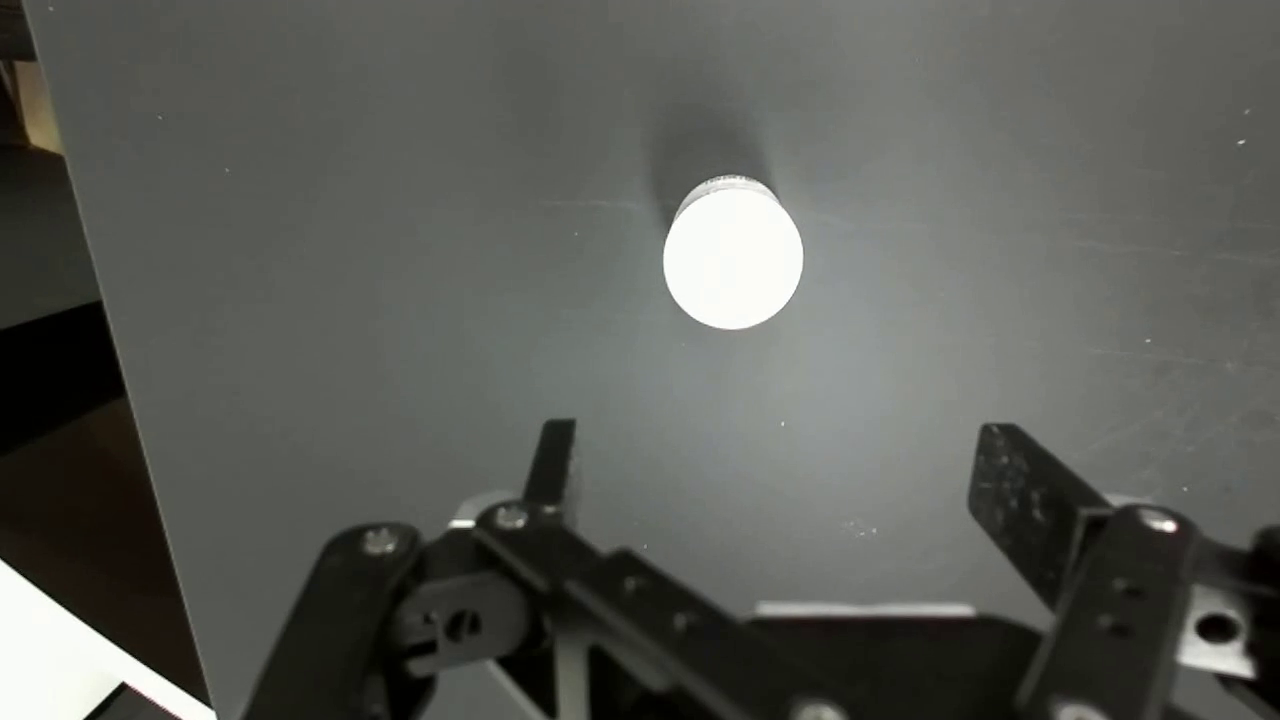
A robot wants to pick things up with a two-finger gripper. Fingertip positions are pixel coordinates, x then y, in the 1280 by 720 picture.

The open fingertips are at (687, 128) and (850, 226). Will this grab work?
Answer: No

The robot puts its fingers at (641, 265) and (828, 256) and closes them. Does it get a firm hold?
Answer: Yes

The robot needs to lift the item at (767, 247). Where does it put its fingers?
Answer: [[642, 260], [826, 241]]

